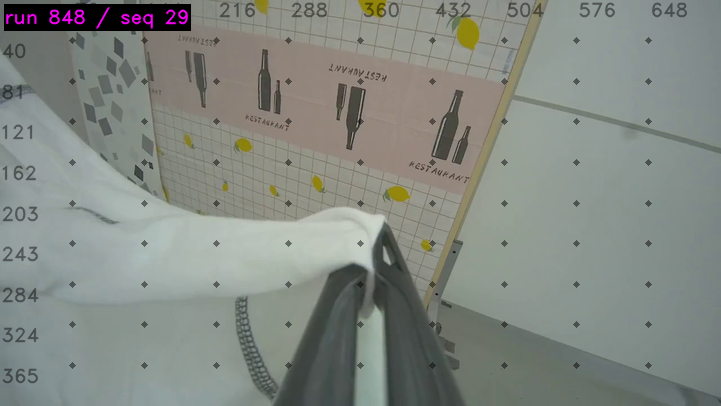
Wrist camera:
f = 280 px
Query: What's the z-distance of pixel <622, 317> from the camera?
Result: 902mm
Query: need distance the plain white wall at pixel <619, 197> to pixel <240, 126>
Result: 1207mm
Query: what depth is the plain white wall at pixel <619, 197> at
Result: 771mm
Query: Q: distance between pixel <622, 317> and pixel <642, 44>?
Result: 845mm
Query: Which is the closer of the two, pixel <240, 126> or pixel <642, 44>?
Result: pixel <642, 44>
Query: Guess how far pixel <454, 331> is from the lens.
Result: 1072mm
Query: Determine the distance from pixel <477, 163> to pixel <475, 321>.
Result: 704mm
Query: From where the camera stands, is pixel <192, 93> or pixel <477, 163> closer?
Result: pixel <477, 163>
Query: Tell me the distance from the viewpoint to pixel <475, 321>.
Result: 1120mm
